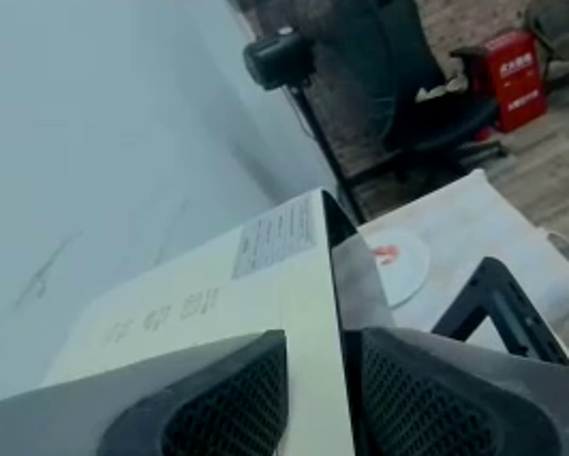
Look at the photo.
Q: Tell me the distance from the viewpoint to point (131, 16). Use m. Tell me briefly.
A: Maybe 0.802 m.
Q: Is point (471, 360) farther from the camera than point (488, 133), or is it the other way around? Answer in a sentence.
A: Point (488, 133) is the more distant one.
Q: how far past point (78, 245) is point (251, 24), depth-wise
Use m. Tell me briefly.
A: 1.067 m more distance.
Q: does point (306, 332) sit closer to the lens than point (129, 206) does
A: Yes
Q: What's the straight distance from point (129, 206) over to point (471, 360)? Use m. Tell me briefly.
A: Around 0.621 m, point to point.
